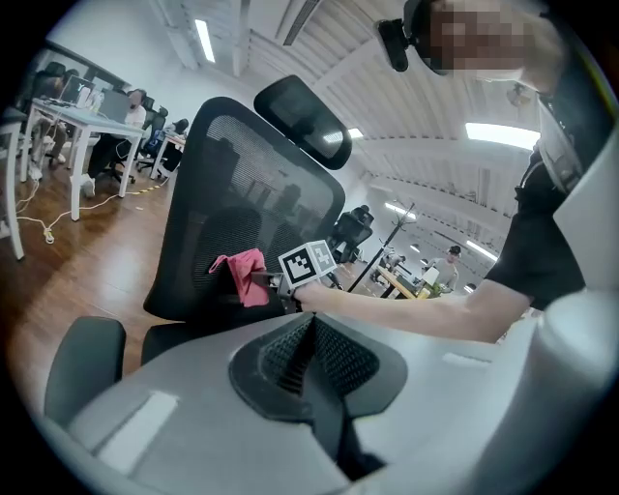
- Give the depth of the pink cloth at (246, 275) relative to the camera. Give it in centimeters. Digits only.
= 32.2
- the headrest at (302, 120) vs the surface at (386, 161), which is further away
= surface at (386, 161)
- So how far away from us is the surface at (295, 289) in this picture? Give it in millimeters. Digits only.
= 269
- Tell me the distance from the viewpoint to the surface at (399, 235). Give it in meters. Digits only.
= 4.954
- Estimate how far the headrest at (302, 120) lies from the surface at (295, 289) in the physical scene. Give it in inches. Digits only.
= 17.3
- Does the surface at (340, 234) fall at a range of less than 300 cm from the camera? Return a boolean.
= true
